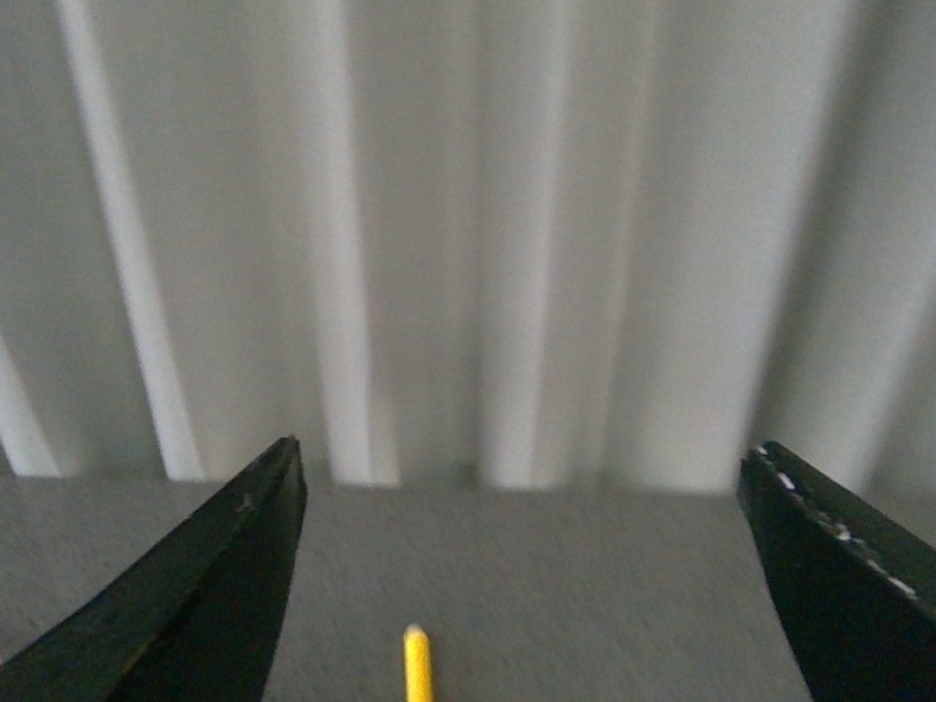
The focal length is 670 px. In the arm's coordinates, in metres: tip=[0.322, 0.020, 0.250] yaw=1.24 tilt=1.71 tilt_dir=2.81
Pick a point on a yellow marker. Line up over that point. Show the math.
Yellow marker: at (416, 645)
Where the gripper would land: below the picture
Offset right in the picture ≈ -0.040 m
Offset up in the picture ≈ 0.257 m
Picture right, in the arm's axes = (cos(yaw), sin(yaw)) = (cos(1.24), sin(1.24)) = (0.325, 0.946)
Picture up, in the arm's axes = (-sin(yaw), cos(yaw)) = (-0.946, 0.325)
Move = offset right × picture right + offset up × picture up = -0.040 × (0.325, 0.946) + 0.257 × (-0.946, 0.325) = (-0.256, 0.046) m
New position = tip + move = (0.322, 0.020) + (-0.256, 0.046) = (0.066, 0.066) m
Length of the move = √((-0.256)² + 0.046²) = 0.260 m
Lined up to begin with (within 0.02 m)? 0.260 ≥ 0.02, so no
